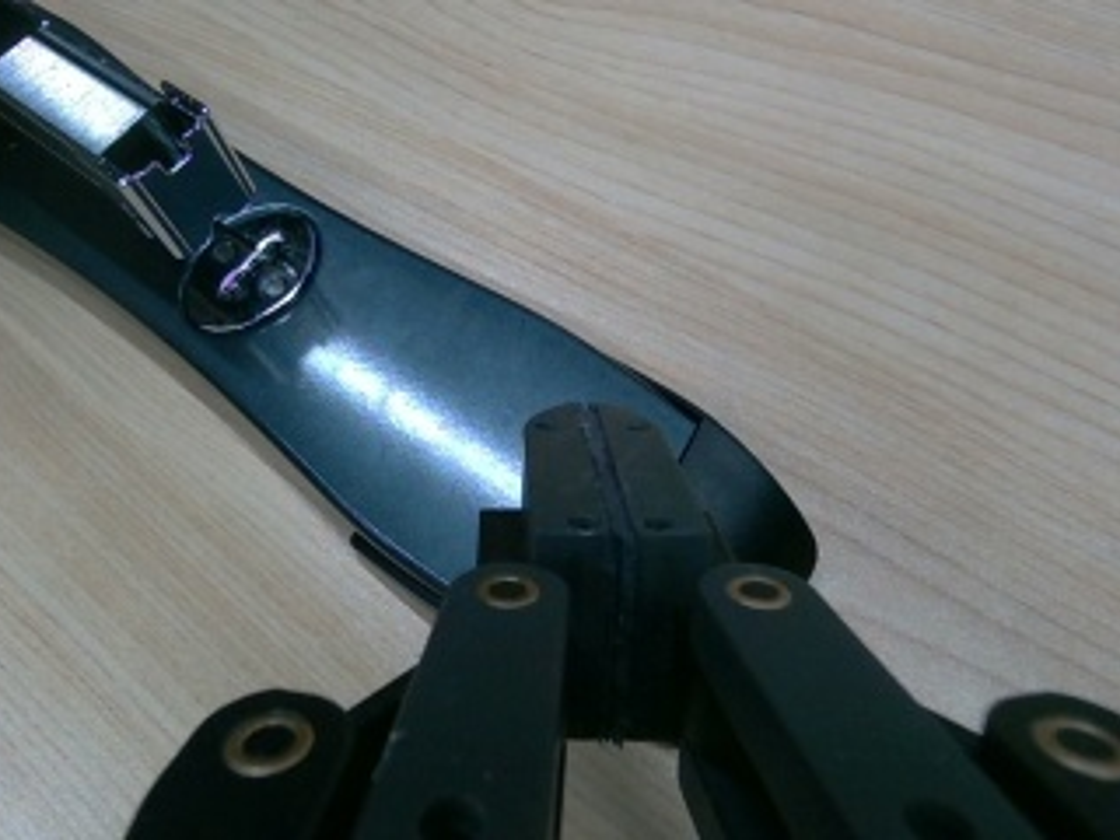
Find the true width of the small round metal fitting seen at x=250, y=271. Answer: 21 mm
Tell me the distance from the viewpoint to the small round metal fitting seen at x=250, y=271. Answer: 135 mm
